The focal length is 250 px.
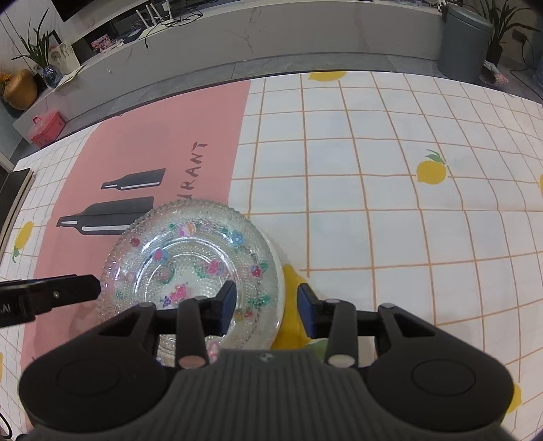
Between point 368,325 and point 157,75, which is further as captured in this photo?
point 157,75

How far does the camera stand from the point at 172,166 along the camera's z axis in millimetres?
262

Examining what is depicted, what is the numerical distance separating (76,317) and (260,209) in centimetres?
22.4

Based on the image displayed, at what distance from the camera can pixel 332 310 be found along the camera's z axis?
0.312 feet

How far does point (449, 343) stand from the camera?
2.16 inches

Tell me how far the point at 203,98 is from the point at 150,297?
0.893 ft

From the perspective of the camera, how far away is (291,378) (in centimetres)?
5.0

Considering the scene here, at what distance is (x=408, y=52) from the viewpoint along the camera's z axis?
3.074 ft

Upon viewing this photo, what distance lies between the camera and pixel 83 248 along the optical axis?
23.6 cm

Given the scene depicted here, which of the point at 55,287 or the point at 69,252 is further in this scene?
the point at 69,252

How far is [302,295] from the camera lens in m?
0.116

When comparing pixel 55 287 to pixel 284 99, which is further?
pixel 284 99

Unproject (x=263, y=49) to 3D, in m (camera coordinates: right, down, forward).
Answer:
(-0.020, -0.900, 1.046)

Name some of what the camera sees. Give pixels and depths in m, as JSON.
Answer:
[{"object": "tablecloth", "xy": [373, 169], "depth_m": 0.216}, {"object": "plate", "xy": [190, 251], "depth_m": 0.196}]

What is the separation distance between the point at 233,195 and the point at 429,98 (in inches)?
11.02

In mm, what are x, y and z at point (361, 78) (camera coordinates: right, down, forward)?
(125, -201, 281)

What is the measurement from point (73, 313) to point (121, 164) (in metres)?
0.195

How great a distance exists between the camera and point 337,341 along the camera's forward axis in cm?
6.6
